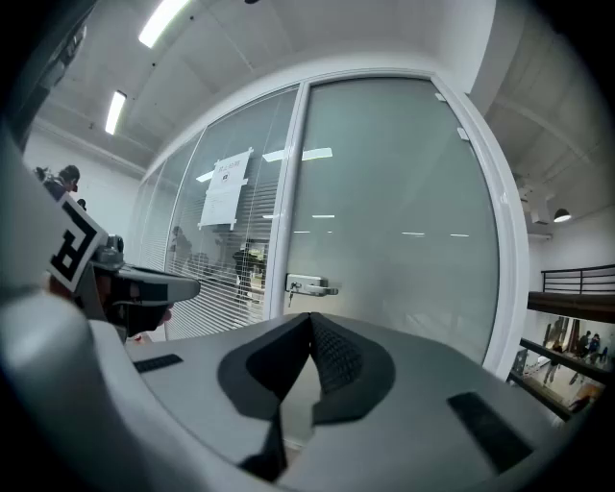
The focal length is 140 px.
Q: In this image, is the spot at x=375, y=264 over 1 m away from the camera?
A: nope
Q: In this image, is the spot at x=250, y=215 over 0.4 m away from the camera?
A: yep
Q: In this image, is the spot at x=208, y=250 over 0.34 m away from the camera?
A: yep
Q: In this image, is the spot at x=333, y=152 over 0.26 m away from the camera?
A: yep
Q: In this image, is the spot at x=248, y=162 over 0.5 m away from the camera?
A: yep
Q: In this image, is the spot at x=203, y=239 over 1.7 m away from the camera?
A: nope
